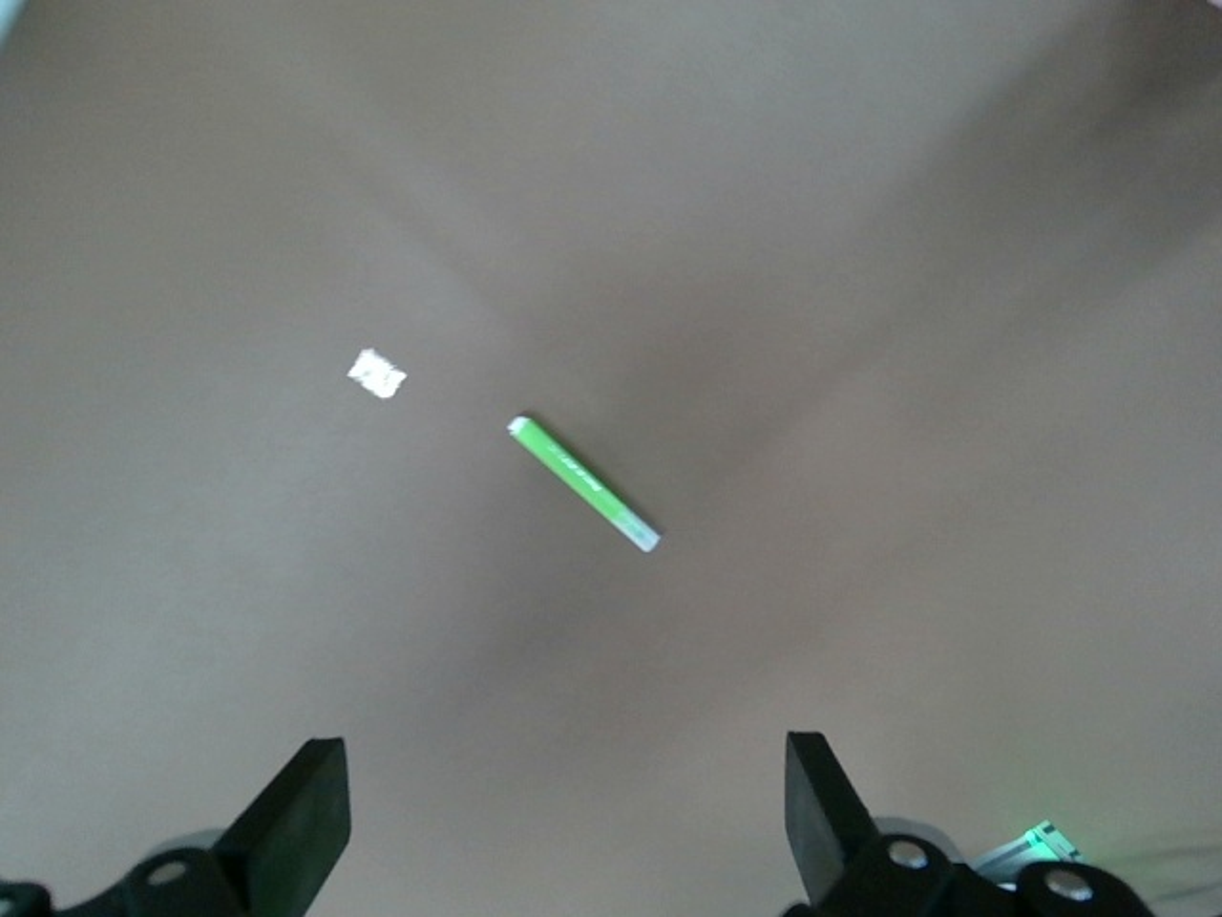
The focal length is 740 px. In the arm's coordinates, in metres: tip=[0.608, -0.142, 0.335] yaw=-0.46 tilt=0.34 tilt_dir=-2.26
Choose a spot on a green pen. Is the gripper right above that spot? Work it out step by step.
Green pen: at (583, 482)
Going straight down, the gripper lands at: (642, 343)
Error right in the picture ≈ -0.041 m
Error up in the picture ≈ -0.096 m
Picture right, in the arm's axes = (cos(yaw), sin(yaw)) = (cos(-0.46), sin(-0.46)) = (0.896, -0.444)
Picture up, in the arm's axes = (-sin(yaw), cos(yaw)) = (0.444, 0.896)
Move = error right * picture right + error up * picture up = -0.041 * (0.896, -0.444) + (-0.096) * (0.444, 0.896) = (-0.079, -0.068) m
Goal = tip + move = (0.608, -0.142) + (-0.079, -0.068) = (0.529, -0.210) m
Distance to move = sqrt((-0.079)^2 + (-0.068)^2) = 0.104 m
Lined up (within 0.02 m)? 0.104 >= 0.02, so no
